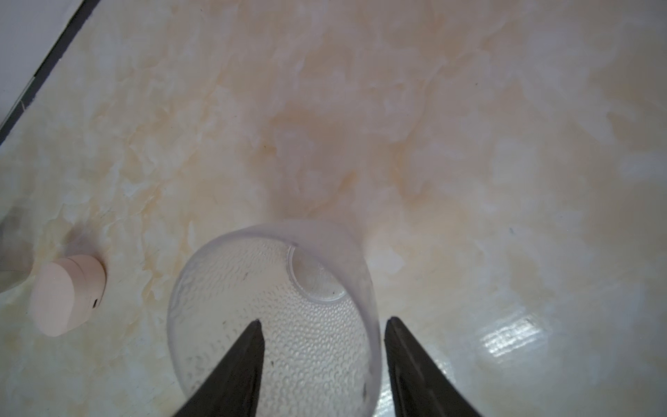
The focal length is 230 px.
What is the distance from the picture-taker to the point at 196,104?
16.6 cm

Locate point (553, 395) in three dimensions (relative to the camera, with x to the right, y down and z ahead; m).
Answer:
(0.122, 0.098, 0.124)

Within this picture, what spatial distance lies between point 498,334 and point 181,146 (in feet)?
0.756

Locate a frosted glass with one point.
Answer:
[270, 288]

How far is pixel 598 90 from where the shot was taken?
112 millimetres

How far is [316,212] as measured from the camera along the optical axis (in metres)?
0.150

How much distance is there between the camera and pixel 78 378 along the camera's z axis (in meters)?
0.214

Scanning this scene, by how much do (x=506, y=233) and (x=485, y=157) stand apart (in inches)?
1.55

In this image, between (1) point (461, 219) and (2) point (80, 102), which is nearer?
(1) point (461, 219)

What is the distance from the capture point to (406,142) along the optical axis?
13.4 cm

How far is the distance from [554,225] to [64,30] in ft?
1.316

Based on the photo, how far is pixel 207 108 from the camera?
0.164m

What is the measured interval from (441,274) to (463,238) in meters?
0.023

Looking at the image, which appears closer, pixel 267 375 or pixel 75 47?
pixel 267 375

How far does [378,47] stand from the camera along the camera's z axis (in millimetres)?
135

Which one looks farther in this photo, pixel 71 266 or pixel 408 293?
pixel 71 266

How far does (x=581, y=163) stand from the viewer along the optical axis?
0.115m

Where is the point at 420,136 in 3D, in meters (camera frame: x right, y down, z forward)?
(0.055, -0.033, 0.132)
